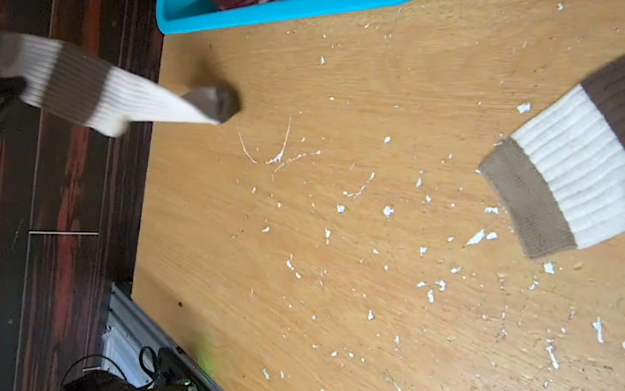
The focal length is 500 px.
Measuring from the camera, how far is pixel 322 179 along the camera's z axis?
0.458 metres

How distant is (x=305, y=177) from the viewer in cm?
47.4

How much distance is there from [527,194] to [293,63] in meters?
0.250

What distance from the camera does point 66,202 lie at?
725 mm

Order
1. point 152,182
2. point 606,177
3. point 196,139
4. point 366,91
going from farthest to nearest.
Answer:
1. point 152,182
2. point 196,139
3. point 366,91
4. point 606,177

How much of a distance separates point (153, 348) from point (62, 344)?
21.0 cm

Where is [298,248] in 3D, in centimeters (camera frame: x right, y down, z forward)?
(-1.7, 4.6, 47.7)

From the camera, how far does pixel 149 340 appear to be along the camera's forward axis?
0.689 meters

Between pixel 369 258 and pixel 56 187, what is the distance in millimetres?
531

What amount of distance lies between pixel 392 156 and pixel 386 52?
78 mm

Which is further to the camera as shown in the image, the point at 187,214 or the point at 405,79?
the point at 187,214

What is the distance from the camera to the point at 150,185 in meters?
0.714

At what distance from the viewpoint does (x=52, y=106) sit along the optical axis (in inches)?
18.89

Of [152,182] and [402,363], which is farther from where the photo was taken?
[152,182]

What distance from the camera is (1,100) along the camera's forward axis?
0.435m

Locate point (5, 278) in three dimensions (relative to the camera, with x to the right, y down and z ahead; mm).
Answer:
(-469, 119, 687)

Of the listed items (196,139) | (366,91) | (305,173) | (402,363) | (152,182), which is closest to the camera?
(402,363)

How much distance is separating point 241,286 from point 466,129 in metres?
0.280

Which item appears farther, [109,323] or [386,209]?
[109,323]

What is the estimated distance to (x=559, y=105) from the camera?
1.065ft

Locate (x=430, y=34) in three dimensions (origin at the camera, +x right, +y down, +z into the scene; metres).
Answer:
(0.081, -0.110, 0.390)

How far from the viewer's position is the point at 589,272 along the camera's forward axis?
31.0 centimetres

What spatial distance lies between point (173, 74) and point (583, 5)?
19.70 inches
